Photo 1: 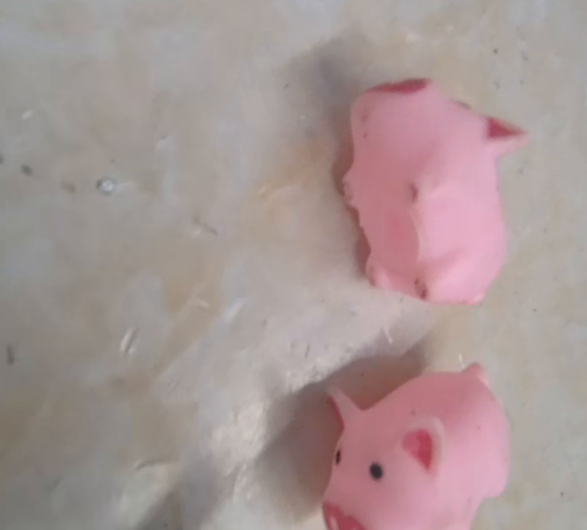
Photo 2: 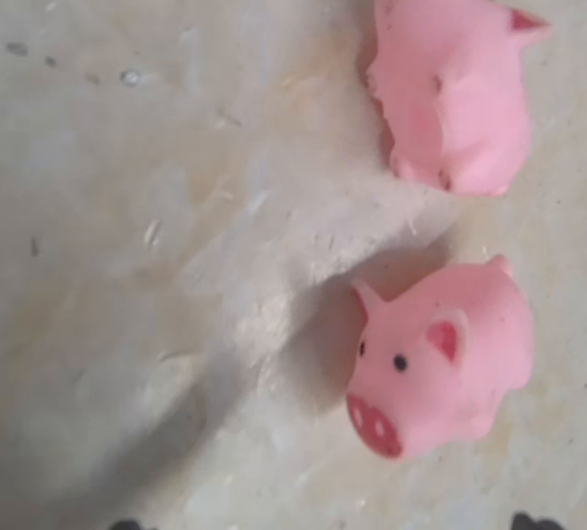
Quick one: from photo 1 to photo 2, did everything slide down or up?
up
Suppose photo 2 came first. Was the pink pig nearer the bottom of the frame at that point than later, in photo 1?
no
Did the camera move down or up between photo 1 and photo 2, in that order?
down
